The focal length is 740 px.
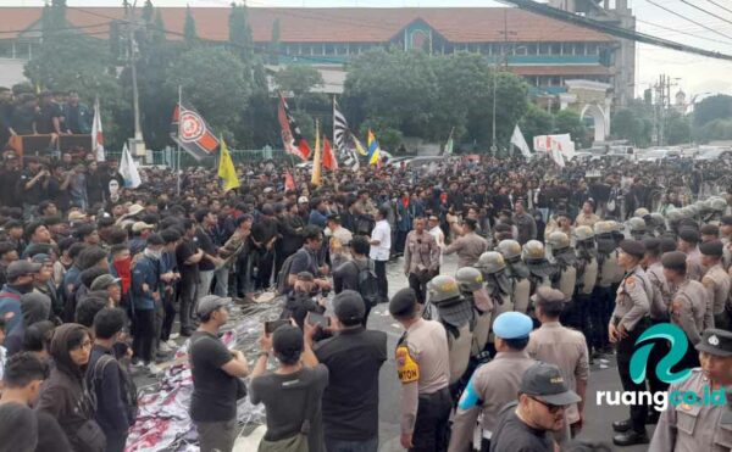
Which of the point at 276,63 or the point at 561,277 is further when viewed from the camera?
the point at 276,63

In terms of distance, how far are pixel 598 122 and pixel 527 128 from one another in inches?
948

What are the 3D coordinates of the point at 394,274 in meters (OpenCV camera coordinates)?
(0.58, 0.98, 14.78)

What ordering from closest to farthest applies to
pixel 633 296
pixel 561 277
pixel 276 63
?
pixel 633 296, pixel 561 277, pixel 276 63

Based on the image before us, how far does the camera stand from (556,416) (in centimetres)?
349

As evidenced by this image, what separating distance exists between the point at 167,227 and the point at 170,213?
1621mm

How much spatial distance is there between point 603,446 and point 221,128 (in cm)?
3527

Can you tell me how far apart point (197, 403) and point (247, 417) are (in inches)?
80.8

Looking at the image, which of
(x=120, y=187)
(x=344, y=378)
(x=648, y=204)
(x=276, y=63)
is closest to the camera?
(x=344, y=378)

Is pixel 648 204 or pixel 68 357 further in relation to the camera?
pixel 648 204

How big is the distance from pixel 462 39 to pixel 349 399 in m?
78.4

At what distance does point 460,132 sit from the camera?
4819 centimetres

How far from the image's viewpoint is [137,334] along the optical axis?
333 inches

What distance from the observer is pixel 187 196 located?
13836 mm

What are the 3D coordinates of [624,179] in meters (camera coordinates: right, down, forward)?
(9.54, -1.71, 27.23)

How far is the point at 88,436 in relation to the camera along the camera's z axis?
439 cm

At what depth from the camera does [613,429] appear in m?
6.93

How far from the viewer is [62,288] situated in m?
7.51

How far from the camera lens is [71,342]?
178 inches

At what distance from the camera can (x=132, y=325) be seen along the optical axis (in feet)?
28.1

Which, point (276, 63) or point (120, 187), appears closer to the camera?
point (120, 187)

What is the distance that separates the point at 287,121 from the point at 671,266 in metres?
12.2

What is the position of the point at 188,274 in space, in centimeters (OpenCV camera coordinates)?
(-238, 65, 987)
